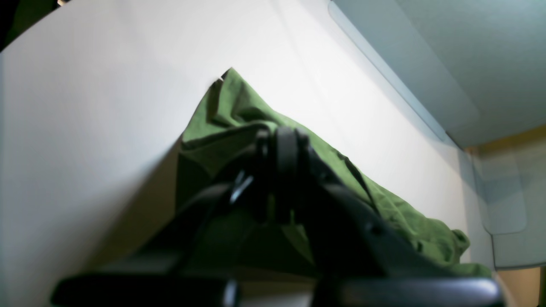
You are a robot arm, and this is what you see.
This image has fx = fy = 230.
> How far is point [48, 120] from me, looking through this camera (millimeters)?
213 mm.
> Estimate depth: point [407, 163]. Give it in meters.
0.535 m.
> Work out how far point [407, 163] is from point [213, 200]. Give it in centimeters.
56.3 cm.
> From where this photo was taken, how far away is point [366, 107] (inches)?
20.3 in.
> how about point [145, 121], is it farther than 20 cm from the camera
Yes.
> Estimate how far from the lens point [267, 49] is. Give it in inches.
15.9 in.
